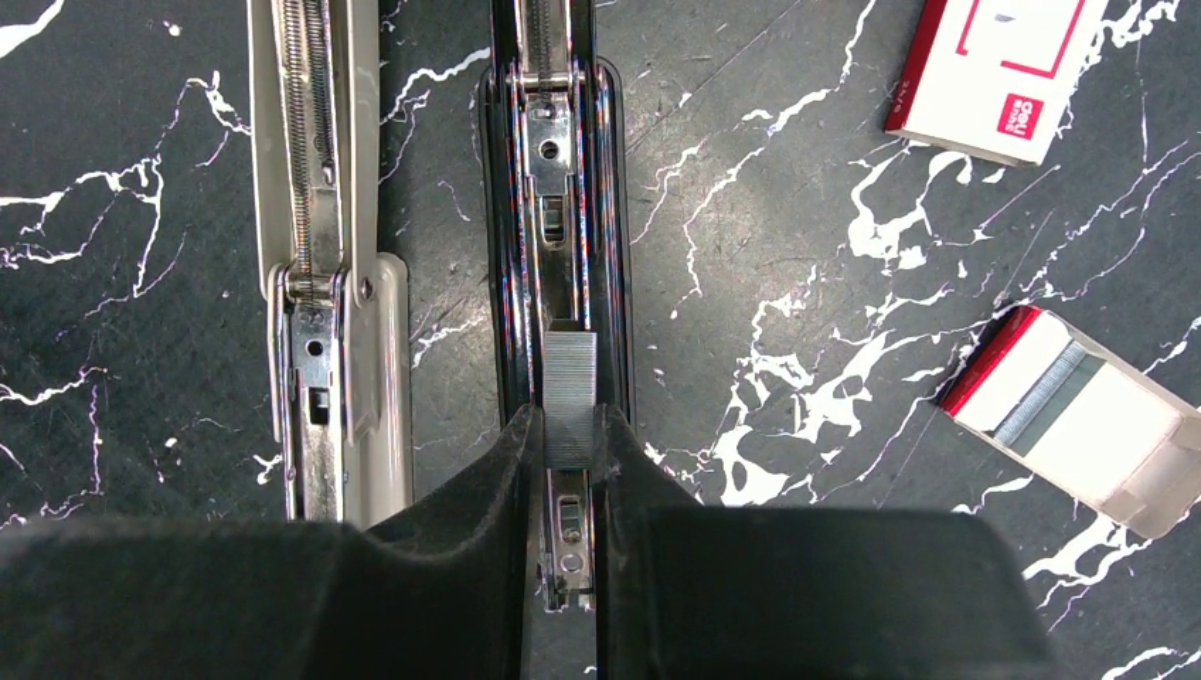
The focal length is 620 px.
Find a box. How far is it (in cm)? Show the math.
Pixel: (999, 50)
Edges: (916, 39), (1072, 91)
Apparent size = √((1072 − 916)² + (91 − 39)²) = 164 px
Real size ≈ 4.1 cm
Distance from the camera = focal length × real size / apparent size = 620 × 4.1 / 164 = 15.5 cm
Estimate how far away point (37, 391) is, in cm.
18.5
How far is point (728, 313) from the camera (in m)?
0.18
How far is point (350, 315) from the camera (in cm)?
15.1
